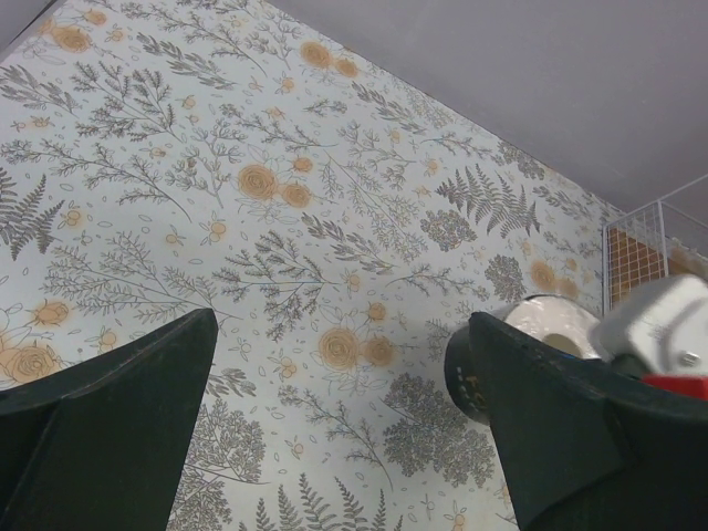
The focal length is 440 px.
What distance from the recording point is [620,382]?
8.6 cm

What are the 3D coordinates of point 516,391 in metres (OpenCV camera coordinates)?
(0.044, 0.031, 0.111)

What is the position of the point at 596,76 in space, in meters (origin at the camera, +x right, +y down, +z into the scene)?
(0.300, -0.230, 0.512)

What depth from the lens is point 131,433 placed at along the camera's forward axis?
3.64 inches

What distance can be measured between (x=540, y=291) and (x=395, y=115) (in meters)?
0.28

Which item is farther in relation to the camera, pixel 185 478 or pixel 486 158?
pixel 486 158

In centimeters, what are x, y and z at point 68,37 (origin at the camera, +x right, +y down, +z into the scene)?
(-26.7, -22.4, 41.3)

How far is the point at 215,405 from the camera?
0.35m

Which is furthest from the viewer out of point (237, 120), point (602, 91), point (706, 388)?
point (602, 91)

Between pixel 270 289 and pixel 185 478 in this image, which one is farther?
pixel 270 289

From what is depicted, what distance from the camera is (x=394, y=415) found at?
39.9cm

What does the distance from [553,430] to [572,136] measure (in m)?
0.60

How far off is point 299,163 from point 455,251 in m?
0.20

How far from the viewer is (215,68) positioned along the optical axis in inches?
18.18

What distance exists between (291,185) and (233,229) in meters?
0.08

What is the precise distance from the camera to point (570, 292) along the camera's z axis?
539 millimetres

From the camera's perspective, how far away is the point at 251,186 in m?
0.43

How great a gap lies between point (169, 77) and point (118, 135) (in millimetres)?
88

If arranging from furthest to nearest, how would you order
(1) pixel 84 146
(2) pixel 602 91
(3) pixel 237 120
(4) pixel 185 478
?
1. (2) pixel 602 91
2. (3) pixel 237 120
3. (1) pixel 84 146
4. (4) pixel 185 478

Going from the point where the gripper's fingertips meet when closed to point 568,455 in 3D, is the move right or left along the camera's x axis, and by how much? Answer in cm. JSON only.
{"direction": "right", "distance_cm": 4.5}

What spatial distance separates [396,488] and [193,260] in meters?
0.27

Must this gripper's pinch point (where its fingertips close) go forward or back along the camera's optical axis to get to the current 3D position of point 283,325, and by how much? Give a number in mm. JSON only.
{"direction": "forward", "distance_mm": 241}

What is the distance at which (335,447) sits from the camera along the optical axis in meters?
0.37

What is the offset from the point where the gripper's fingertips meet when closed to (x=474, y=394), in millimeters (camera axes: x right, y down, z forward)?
(106, 83, 202)

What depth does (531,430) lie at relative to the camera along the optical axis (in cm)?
10.1

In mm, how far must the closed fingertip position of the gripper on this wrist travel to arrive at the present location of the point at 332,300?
268

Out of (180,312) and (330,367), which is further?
(330,367)
